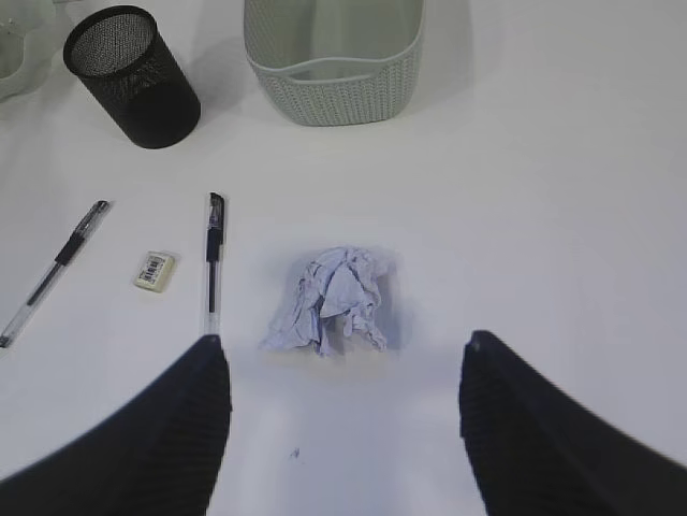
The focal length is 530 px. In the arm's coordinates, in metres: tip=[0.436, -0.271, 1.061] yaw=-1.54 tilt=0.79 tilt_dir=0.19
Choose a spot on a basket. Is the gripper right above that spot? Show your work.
Basket: at (335, 61)
Where the gripper would land: (394, 403)
Gap right in the image ≈ -0.029 m
Gap up in the image ≈ 0.246 m
Image right, in the arm's axes = (cos(yaw), sin(yaw)) = (cos(-1.54), sin(-1.54)) = (0.031, -1.000)
Image up, in the arm's axes = (-sin(yaw), cos(yaw)) = (1.000, 0.031)
Move = gap right * image right + gap up * image up = -0.029 * (0.031, -1.000) + 0.246 * (1.000, 0.031) = (0.245, 0.037) m
New position = tip + move = (0.436, -0.271) + (0.245, 0.037) = (0.681, -0.234) m
Distance to move = sqrt(0.245^2 + 0.037^2) = 0.248 m
Lined up (within 0.02 m)? 0.248 >= 0.02, so no
